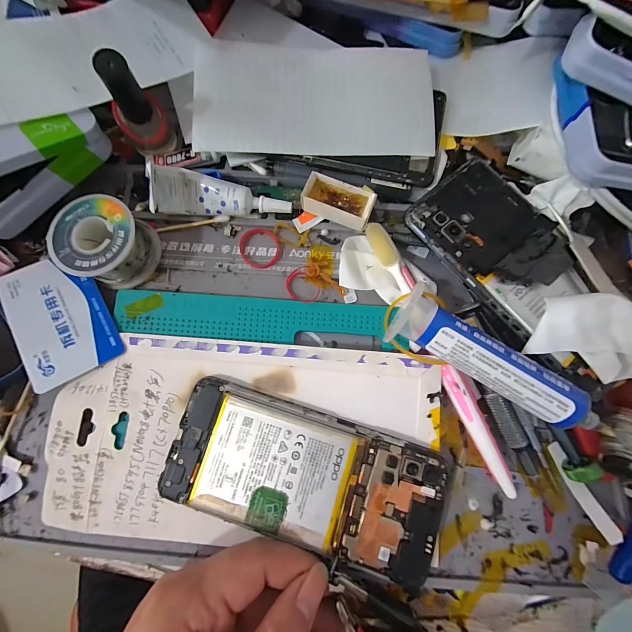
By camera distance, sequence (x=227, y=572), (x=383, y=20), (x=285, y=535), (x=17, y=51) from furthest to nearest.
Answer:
1. (x=383, y=20)
2. (x=17, y=51)
3. (x=285, y=535)
4. (x=227, y=572)

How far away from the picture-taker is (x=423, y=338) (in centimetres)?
16.0

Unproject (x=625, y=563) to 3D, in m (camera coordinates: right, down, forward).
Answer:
(0.168, 0.135, 0.155)

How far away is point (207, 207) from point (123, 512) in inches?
7.84

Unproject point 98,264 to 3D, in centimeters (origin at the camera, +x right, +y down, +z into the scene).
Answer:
(-13.1, -3.1, 17.2)

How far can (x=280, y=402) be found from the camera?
0.173 m

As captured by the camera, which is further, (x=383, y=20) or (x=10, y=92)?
(x=383, y=20)

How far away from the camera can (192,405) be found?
17.0cm

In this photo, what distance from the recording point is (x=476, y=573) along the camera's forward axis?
0.535ft

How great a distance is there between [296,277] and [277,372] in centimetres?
7.0

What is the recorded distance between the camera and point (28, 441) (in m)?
0.180

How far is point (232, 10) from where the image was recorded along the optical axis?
0.701ft

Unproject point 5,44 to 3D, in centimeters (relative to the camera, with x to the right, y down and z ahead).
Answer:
(-19.5, -17.0, 17.8)

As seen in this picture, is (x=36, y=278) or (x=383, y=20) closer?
(x=36, y=278)

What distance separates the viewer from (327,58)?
20.4 centimetres

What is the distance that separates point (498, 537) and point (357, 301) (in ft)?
0.541

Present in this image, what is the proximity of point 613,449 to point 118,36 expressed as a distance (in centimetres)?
41.0

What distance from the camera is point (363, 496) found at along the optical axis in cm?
16.3

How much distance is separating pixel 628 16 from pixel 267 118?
0.201m

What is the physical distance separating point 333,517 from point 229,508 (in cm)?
5.9

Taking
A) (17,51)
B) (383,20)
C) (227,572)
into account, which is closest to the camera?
(227,572)

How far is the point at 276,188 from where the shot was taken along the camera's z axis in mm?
214

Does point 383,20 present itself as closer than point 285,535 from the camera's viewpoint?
No
